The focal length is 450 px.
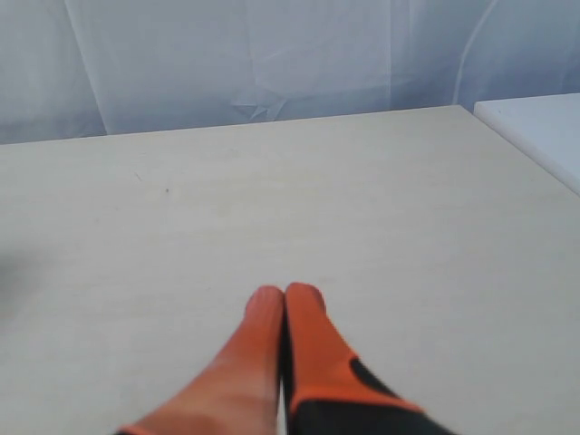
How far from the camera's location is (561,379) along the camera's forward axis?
0.969 ft

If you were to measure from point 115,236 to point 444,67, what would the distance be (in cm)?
52.1

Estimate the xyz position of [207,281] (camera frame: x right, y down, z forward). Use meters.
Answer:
(-0.071, 0.071, 0.388)

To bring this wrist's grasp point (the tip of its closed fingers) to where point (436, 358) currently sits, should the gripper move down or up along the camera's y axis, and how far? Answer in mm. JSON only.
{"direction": "down", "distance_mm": 79}

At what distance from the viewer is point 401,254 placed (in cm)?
40.5

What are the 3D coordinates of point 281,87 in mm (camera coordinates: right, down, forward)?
(-11, -167, 667)

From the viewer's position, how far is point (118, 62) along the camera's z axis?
2.052 feet

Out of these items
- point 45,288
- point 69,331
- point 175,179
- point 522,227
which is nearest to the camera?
point 69,331

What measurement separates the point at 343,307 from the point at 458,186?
0.736 ft

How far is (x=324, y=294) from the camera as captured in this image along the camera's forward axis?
367 mm

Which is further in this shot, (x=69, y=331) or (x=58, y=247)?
(x=58, y=247)

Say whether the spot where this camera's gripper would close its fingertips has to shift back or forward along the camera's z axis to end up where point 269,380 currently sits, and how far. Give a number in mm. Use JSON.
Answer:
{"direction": "back", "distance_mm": 47}

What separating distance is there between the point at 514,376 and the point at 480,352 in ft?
0.080

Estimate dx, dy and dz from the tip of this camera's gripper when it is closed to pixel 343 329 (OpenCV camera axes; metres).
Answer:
(0.042, 0.066, 0.216)

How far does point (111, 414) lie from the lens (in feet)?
0.941

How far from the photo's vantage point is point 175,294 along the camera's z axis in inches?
14.77

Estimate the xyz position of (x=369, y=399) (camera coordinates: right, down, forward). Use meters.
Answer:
(0.012, 0.030, 0.068)

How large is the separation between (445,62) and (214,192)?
0.407 m

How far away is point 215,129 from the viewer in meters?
0.664

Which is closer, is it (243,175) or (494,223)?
(494,223)

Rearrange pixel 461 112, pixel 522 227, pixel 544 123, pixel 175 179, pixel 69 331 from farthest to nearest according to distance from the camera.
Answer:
1. pixel 461 112
2. pixel 544 123
3. pixel 175 179
4. pixel 522 227
5. pixel 69 331

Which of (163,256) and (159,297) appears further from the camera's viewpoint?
(163,256)

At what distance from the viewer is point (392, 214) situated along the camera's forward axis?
45.8 cm

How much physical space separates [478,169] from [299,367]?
50.0cm

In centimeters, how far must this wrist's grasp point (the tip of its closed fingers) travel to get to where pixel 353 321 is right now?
23.6

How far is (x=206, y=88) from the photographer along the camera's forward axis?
25.89 inches

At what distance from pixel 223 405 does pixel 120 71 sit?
0.647 m
